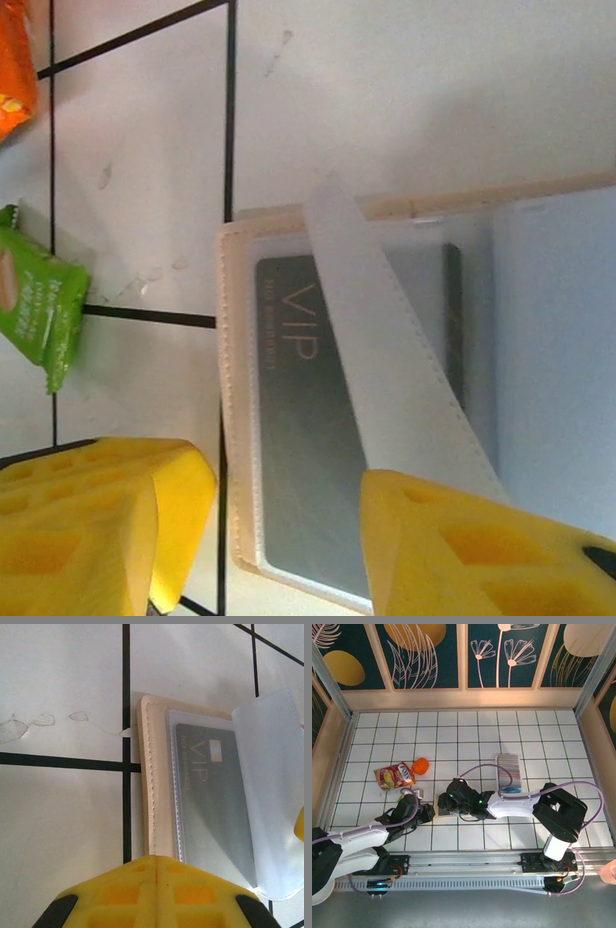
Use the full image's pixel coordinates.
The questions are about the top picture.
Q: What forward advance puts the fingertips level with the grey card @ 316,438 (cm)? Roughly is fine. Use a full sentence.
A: Looking down the gripper's axis, the fingertips are behind the grey card @ 316,438 by 4 centimetres.
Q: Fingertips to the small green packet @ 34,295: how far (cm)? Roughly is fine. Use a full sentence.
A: The Euclidean distance from the gripper fingertips to the small green packet @ 34,295 is 14 centimetres.
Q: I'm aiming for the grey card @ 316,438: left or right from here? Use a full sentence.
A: With the gripper as reference, the grey card @ 316,438 sits to the right.
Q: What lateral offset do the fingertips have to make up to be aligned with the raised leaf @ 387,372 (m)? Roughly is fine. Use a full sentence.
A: The left-right offset of the raised leaf @ 387,372 with respect to the end effector is 0.03 metres to the right.
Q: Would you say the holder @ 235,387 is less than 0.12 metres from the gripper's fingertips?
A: Yes.
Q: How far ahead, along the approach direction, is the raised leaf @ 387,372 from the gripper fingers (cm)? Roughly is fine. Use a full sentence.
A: For the fingertips to be even with the raised leaf @ 387,372, the arm must advance 3 centimetres.
